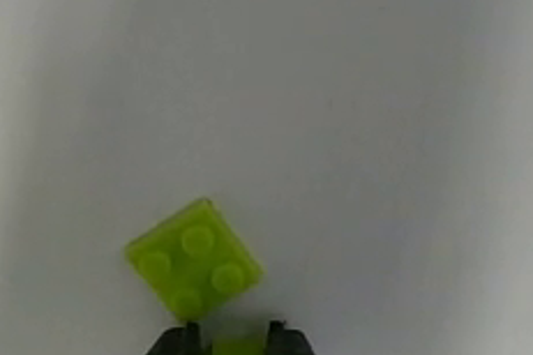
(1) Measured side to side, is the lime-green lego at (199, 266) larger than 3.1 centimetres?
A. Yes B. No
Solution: B
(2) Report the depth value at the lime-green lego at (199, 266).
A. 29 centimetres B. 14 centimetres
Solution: B
